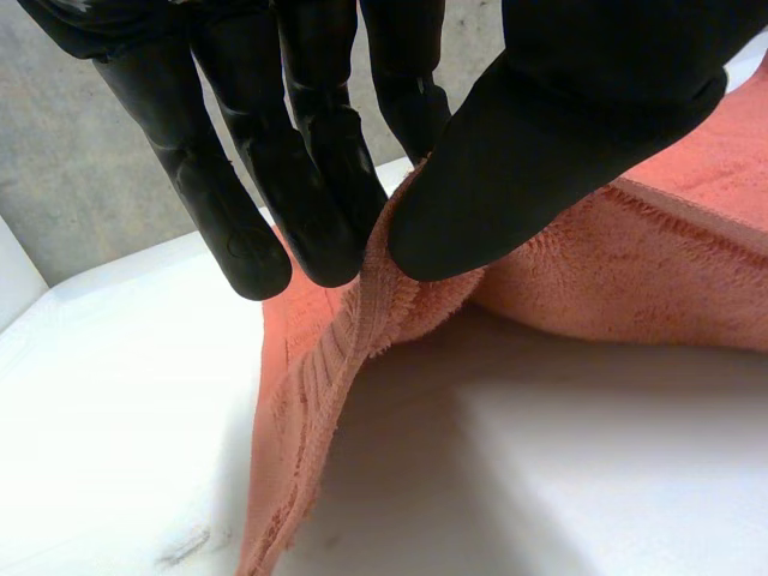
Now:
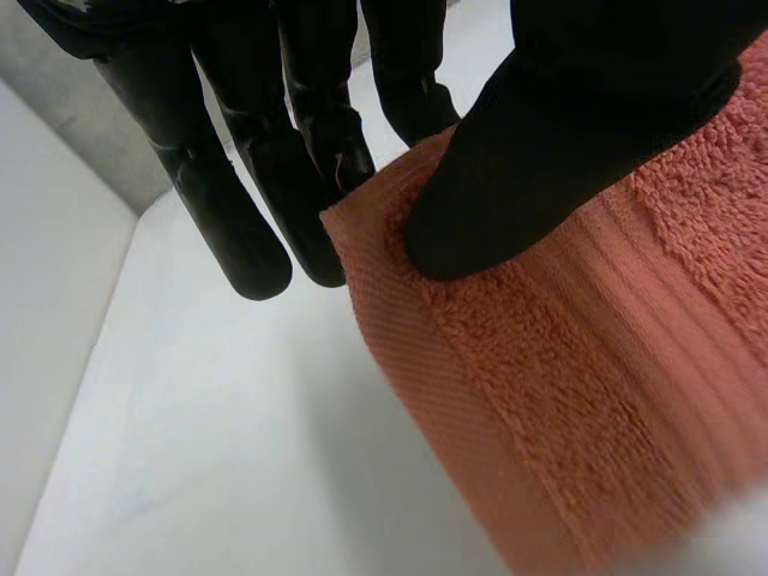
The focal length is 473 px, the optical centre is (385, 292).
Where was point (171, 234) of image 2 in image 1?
[66, 312]
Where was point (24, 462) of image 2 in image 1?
out of view
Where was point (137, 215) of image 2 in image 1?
[47, 286]
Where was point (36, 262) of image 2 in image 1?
out of view
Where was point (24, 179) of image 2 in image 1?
out of view
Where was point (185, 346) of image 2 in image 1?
out of view
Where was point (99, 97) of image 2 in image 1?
[45, 168]
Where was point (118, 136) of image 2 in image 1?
[54, 206]
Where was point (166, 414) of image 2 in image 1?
out of view
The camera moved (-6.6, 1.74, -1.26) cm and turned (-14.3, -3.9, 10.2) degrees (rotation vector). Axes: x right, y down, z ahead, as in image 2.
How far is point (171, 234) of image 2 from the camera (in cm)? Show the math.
Same point in image 1: (66, 312)
Lens distortion: small
Without the rotation = (66, 312) rotated by (14.3, 3.9, -10.2) degrees = (107, 247)
Shift in x = 107 - 171 = -64 px
Pixels from centre = 107 - 385 = -278 px
Depth = (focal length * move right - pixels from centre * move ahead) / shift = (473 * (-6.6) - (-278) * (-1.26)) / (-64) = (-3121.8 - 350.28) / (-64) = -3472.08 / (-64) = 54.3 cm
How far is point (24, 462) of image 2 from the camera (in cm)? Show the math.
Same point in image 1: out of view, so can't triangulate
Estimated depth ~ 31.5 cm
